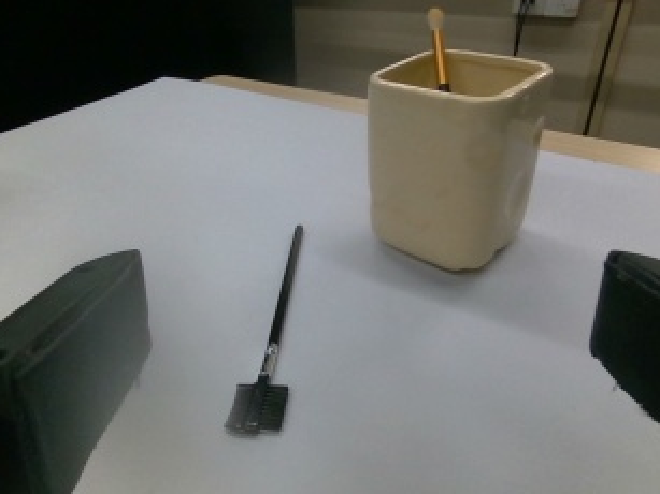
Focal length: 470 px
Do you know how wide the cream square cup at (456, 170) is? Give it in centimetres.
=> That'd be about 9.5 cm.
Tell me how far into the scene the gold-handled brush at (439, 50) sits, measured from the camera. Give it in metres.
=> Around 0.291 m.
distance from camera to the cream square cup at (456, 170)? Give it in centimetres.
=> It's roughly 24.0 cm from the lens.
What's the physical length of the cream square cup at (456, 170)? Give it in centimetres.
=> It measures roughly 13.6 cm.
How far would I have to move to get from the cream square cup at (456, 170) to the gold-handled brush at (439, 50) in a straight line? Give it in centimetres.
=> Looks like 9.7 cm.
